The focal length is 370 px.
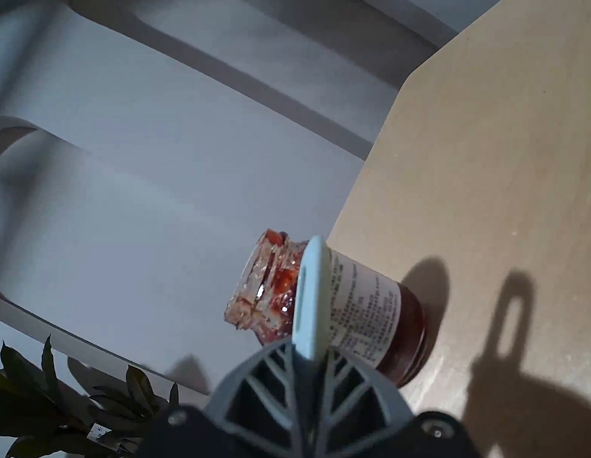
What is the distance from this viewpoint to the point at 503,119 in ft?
0.642

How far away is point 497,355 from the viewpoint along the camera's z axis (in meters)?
0.125

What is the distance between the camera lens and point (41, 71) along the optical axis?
55.71 inches

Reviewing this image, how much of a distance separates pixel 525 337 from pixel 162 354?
70.46 inches

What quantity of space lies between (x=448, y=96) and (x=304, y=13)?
5.765ft

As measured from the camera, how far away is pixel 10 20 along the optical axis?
139.0 cm

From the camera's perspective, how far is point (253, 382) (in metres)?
0.090

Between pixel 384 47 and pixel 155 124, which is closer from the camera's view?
pixel 155 124

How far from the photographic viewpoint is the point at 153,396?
4.720ft

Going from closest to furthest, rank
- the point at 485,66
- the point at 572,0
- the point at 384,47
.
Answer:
the point at 572,0 → the point at 485,66 → the point at 384,47

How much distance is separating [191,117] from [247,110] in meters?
0.230

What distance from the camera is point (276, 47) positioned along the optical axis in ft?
5.726

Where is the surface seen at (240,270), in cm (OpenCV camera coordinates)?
(-25.9, 19.5, 171.3)

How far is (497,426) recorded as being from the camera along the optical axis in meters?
0.110

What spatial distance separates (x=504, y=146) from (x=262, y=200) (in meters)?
1.383

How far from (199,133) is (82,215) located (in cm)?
66.9

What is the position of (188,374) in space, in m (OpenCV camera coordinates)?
(-0.510, 0.685, 1.685)

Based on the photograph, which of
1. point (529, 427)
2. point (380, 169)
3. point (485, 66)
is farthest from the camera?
point (380, 169)

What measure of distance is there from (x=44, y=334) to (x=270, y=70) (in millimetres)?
1573

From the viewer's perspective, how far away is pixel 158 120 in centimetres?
148.3

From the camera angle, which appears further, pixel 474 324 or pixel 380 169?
pixel 380 169

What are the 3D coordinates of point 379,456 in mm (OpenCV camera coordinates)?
(15, 41, 62)

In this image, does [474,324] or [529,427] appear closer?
[529,427]
